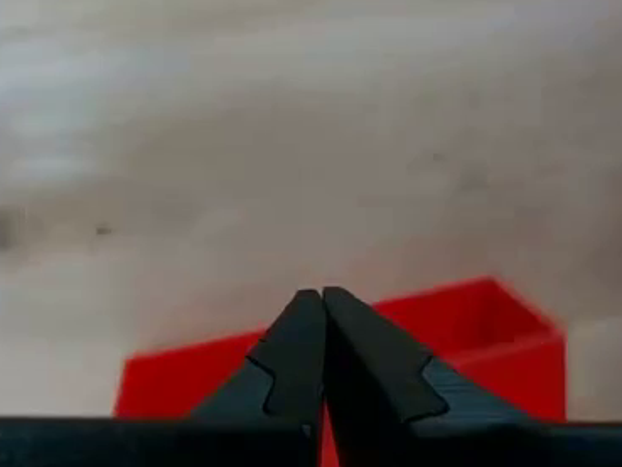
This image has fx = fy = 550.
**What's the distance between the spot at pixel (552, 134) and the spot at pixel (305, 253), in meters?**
~0.067 m

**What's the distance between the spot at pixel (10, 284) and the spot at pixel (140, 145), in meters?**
~0.042 m

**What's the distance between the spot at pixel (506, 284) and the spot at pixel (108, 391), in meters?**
~0.105 m

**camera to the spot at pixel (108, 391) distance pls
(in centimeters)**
~13.1 cm

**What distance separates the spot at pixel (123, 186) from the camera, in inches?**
~4.6 in

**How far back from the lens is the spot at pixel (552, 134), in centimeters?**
~13.7 cm

